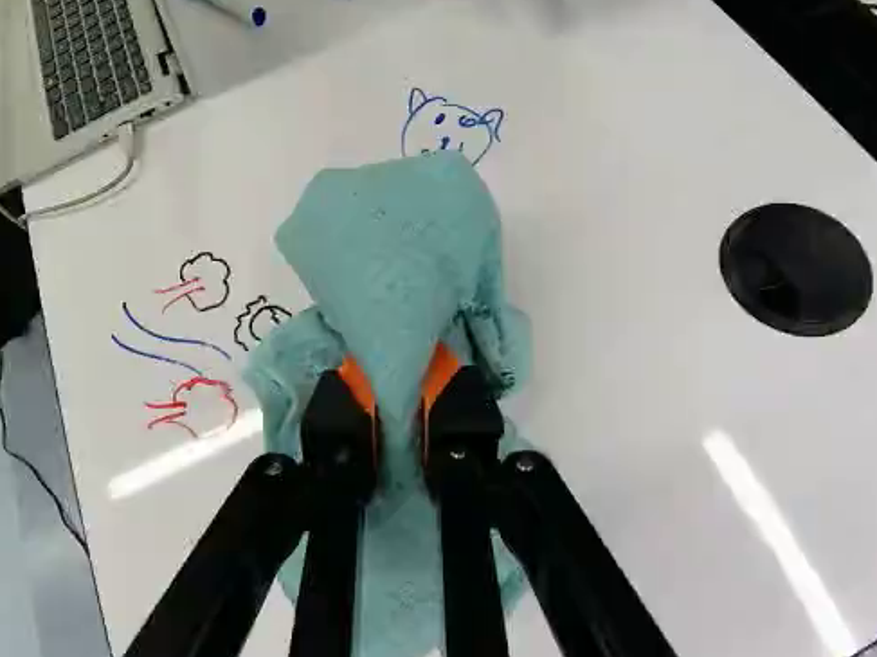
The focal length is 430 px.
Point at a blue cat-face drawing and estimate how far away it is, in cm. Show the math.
Location: (449, 125)
Endpoints: (406, 120), (497, 141)
Span in the image = √((497 − 406)² + (141 − 120)²) = 93 px
True span ≈ 7.6 cm
Distance from the camera = focal length × true span / span in the image = 430 × 7.6 / 93 = 35.1 cm
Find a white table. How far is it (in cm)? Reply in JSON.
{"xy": [609, 465], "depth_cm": 26.0}
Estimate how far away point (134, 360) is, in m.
0.326
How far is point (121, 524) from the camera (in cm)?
29.1
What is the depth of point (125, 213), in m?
0.367
